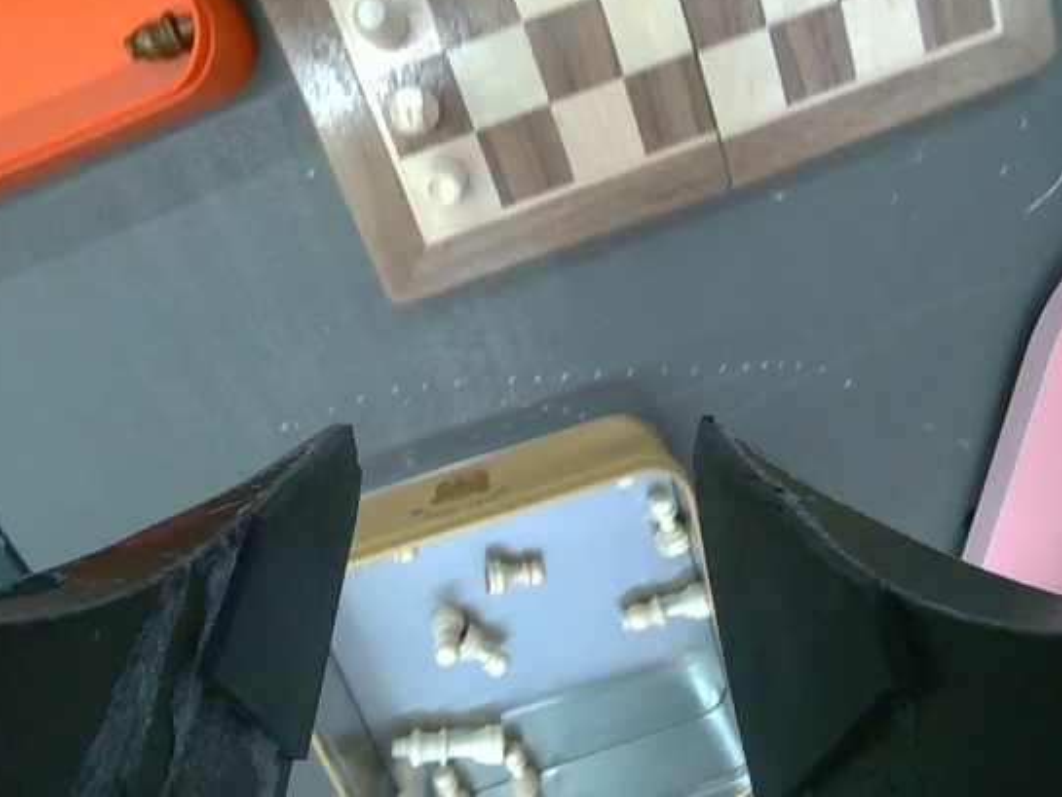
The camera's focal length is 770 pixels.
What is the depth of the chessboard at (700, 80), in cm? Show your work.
Actual size ~ 27.8 cm
Endpoints: (301, 80), (1012, 80)
Size in the image = 1012 - 301 = 711 px
Distance = focal length * actual size / size in the image = 770 * 27.8 / 711 = 30.1 cm
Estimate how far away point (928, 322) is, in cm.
35.9
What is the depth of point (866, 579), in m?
0.078
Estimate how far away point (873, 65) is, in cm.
29.7
